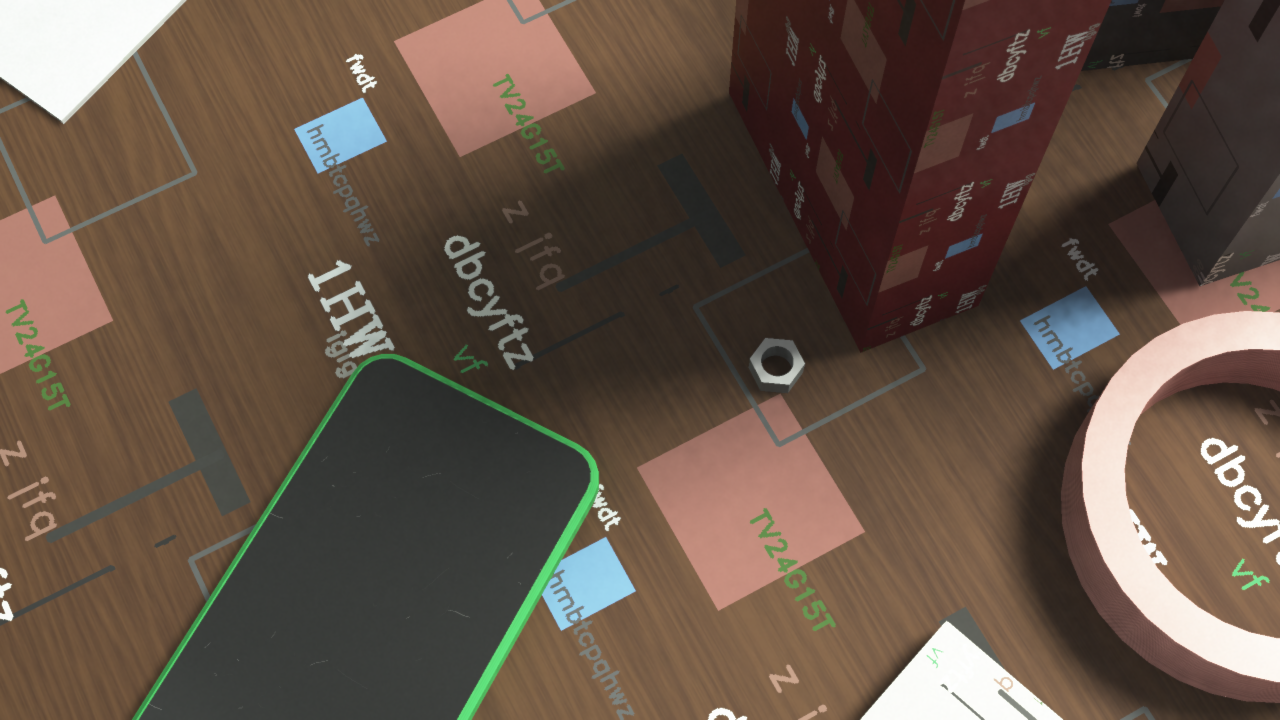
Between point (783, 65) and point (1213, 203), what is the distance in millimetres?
120

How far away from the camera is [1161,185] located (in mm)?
480

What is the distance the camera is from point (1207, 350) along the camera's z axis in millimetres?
444

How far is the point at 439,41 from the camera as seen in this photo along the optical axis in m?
0.509

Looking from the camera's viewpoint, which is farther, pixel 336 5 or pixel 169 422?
pixel 336 5

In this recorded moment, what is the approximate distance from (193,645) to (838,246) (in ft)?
0.636

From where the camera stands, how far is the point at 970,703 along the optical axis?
0.424 m

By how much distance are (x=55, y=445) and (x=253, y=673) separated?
0.288ft

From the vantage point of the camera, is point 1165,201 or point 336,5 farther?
point 336,5

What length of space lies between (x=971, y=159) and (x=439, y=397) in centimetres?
15.8

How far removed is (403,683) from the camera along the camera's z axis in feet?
1.408

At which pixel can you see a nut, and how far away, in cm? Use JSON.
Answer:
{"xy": [776, 350], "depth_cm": 46.7}

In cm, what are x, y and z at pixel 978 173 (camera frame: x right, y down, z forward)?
(7.6, -4.2, 38.9)

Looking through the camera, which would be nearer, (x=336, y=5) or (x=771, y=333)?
(x=771, y=333)

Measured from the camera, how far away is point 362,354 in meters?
0.471

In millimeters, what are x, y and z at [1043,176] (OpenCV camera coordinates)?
(115, -52, 491)

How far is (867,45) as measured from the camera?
0.372 metres

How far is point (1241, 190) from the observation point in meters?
0.437
